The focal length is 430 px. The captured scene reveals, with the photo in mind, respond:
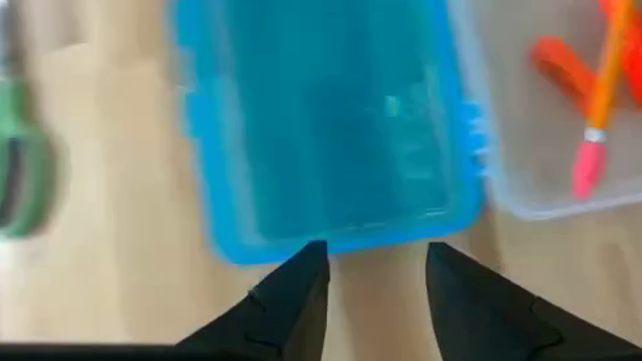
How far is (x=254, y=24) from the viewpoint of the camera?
0.258 meters

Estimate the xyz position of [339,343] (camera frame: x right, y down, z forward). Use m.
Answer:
(0.011, 0.091, 0.235)

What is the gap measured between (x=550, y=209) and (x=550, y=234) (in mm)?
14

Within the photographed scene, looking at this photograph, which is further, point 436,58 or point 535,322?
point 436,58

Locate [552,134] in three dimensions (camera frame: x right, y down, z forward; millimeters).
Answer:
(122, -24, 216)

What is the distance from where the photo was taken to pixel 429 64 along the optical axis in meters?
0.234

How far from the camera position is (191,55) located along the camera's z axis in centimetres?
26.7

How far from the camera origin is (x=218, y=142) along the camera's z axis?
0.844ft

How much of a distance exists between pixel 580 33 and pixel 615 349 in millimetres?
214

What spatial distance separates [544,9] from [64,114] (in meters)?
0.297

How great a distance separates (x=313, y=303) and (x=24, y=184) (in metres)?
0.282

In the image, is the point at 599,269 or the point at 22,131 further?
the point at 22,131

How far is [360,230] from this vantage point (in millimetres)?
230

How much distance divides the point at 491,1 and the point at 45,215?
0.988ft

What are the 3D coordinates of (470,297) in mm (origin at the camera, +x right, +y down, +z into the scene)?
(27, 21, 76)

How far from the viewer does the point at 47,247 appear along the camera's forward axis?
280 millimetres

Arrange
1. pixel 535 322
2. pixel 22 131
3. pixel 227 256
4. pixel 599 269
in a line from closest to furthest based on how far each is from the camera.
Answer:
pixel 535 322 → pixel 599 269 → pixel 227 256 → pixel 22 131

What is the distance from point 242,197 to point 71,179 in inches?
4.66

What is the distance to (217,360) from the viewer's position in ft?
0.114

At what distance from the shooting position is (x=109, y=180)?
0.900 ft

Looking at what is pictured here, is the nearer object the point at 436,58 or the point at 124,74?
the point at 436,58

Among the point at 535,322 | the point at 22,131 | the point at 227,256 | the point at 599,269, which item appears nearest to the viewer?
the point at 535,322

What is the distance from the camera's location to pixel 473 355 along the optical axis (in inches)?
2.97
